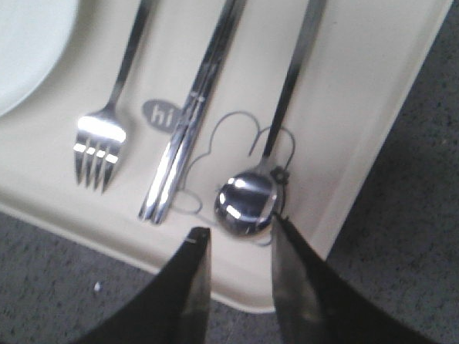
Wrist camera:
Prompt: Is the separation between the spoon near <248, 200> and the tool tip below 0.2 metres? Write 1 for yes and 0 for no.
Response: 1

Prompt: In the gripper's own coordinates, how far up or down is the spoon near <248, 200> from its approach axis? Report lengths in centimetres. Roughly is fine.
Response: In gripper coordinates, the vertical correction needed to align with the spoon near <248, 200> is 3 centimetres down.

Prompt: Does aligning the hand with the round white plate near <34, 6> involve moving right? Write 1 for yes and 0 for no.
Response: 0

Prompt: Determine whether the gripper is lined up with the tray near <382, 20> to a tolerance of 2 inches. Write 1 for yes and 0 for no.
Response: 0

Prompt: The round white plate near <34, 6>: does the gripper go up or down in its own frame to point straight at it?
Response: In the gripper frame, the vertical direction toward the round white plate near <34, 6> is up.

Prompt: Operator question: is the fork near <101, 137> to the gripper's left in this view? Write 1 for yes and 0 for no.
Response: 1

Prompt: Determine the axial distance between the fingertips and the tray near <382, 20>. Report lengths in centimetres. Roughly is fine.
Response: 12 centimetres along the approach axis.

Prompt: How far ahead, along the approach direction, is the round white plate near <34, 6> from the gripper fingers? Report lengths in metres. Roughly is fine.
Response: The round white plate near <34, 6> is 0.12 metres ahead.

